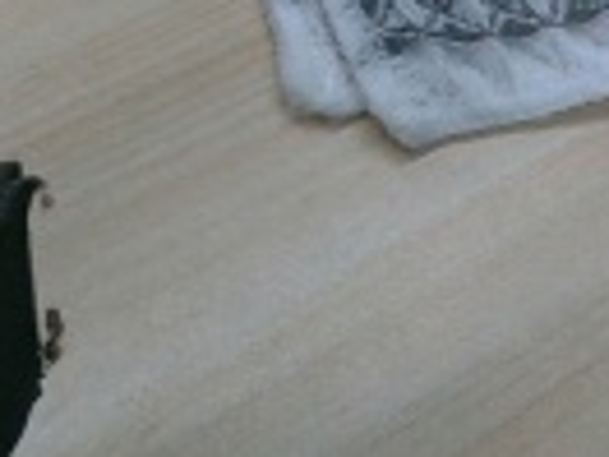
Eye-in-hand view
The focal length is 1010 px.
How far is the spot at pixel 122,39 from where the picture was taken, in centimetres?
Maybe 15.6cm.
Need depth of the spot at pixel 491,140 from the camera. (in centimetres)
The spot at pixel 491,140 sits about 15.0cm away.
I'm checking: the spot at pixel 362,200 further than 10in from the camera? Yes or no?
no
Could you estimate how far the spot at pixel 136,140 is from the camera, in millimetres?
Maybe 148mm.
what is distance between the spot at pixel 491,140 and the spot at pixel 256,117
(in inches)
It's about 1.4in.
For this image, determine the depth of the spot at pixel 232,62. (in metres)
Roughly 0.155m.
